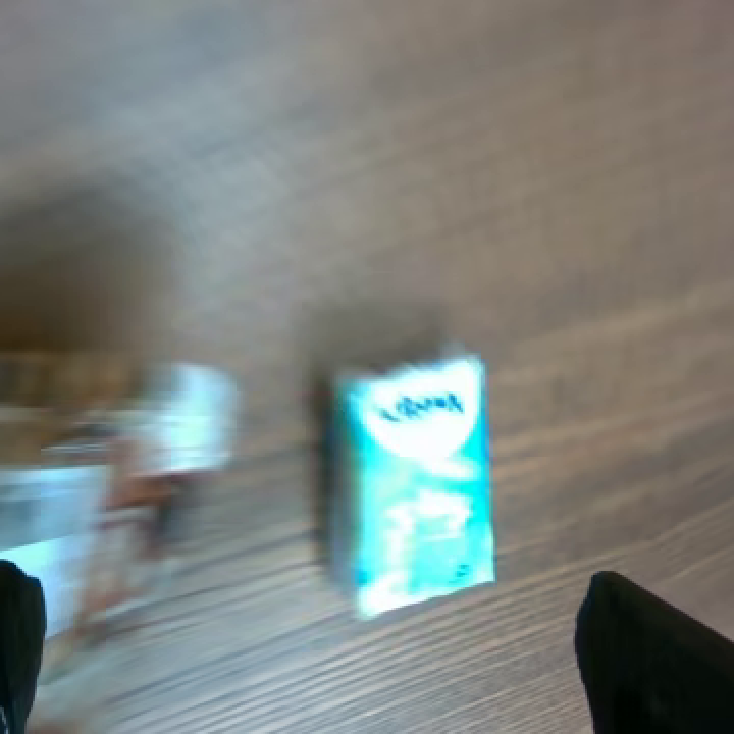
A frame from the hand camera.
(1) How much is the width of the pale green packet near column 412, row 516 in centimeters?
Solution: 4.5 centimetres
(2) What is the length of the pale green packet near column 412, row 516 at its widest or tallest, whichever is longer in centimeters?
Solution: 7.3 centimetres
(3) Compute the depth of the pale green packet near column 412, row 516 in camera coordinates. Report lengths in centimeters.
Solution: 19.7 centimetres
